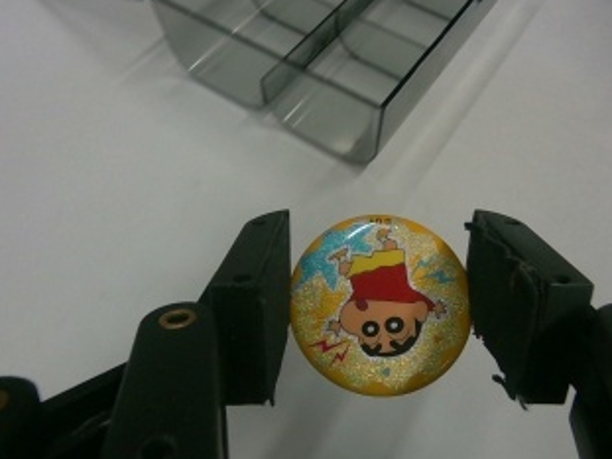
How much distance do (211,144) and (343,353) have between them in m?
0.152

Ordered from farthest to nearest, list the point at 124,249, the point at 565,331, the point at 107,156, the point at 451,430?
the point at 107,156
the point at 124,249
the point at 451,430
the point at 565,331

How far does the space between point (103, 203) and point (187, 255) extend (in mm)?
49

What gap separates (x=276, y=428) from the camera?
6.07 inches

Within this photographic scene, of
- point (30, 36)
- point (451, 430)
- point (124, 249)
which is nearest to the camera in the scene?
point (451, 430)

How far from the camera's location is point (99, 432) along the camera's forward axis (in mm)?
64

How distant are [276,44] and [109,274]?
14.9 centimetres

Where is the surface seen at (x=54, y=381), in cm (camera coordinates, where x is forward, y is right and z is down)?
(16.6, -9.3, 5.7)

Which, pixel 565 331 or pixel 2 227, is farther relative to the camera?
pixel 2 227

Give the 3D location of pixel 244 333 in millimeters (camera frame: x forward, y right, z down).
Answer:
(74, -10, 18)

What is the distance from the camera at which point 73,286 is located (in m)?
0.183

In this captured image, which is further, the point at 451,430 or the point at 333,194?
the point at 333,194

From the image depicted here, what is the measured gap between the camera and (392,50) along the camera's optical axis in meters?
0.236

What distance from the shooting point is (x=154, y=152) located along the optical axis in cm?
21.2

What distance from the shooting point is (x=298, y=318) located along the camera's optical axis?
0.297 feet

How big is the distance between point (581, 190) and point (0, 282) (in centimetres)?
25.9

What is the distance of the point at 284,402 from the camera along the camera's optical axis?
15.8 centimetres

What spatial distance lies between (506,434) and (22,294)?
19.7 centimetres

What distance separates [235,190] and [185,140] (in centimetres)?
3.9

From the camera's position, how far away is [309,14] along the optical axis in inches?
9.75

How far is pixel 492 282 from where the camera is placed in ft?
0.265

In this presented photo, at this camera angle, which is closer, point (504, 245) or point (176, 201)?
point (504, 245)

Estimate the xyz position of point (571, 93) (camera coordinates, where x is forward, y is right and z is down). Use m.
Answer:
(0.219, 0.144, -0.073)
